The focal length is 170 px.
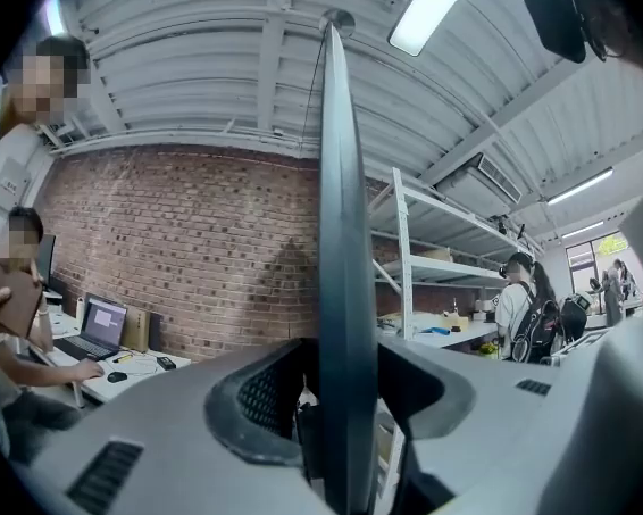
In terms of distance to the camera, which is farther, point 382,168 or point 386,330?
point 382,168

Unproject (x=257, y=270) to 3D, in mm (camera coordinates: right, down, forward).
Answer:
(-469, 91, 1217)

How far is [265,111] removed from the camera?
122.2 centimetres

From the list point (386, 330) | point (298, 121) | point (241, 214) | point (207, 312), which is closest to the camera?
point (386, 330)

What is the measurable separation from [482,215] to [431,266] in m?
2.416

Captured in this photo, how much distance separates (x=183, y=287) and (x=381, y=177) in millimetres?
2075

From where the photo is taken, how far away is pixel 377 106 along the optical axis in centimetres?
120.4

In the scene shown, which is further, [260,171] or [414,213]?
[260,171]

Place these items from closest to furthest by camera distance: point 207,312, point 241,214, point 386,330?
point 386,330 < point 207,312 < point 241,214

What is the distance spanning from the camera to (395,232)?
146.4cm

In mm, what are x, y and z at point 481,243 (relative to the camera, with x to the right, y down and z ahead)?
(1716, -148, 1402)

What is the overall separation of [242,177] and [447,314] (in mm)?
1929

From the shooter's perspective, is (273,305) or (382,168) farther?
(382,168)

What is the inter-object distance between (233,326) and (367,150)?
215.8 cm

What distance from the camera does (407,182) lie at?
1.684 metres

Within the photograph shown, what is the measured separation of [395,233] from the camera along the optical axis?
147.8 centimetres

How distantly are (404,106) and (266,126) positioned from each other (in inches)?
51.48

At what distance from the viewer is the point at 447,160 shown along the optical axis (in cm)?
151.3

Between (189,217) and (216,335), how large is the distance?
2.987ft

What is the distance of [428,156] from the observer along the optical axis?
5.334 feet

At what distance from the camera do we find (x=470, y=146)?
3.898 feet

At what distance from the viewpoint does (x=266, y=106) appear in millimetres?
1176

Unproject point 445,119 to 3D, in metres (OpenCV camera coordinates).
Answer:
(1.182, -1.355, 1.137)
